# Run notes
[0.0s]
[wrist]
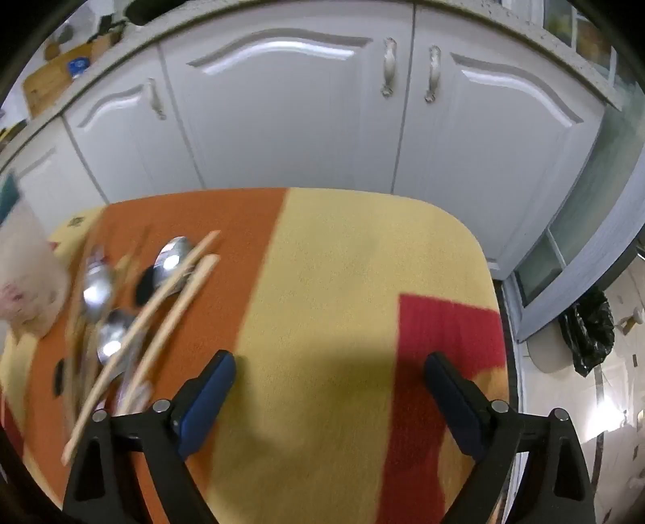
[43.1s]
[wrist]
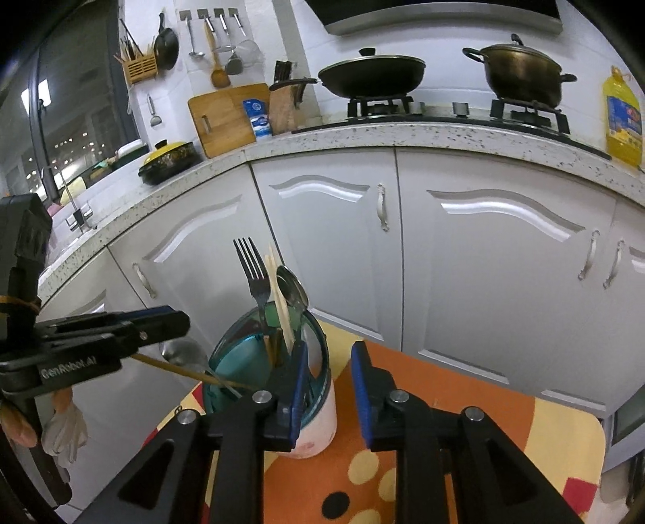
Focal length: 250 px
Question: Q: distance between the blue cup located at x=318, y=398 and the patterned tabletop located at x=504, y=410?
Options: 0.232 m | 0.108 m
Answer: 0.232 m

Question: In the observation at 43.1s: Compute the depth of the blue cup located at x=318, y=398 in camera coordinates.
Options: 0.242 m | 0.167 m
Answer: 0.167 m

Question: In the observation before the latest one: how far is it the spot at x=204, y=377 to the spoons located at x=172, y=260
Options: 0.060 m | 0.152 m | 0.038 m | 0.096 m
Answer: 0.096 m

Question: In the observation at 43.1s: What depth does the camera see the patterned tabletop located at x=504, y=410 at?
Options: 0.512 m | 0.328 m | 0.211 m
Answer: 0.211 m

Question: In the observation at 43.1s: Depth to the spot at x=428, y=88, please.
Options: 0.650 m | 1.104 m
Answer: 0.650 m

